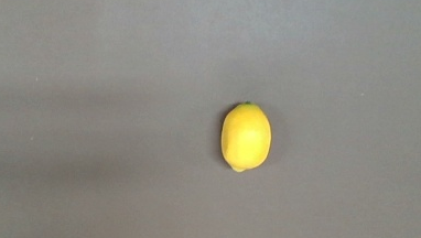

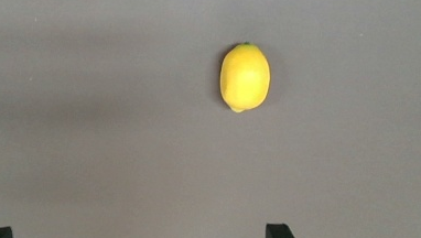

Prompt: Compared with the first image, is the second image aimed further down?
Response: Yes.

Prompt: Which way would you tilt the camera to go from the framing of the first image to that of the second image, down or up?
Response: Down.

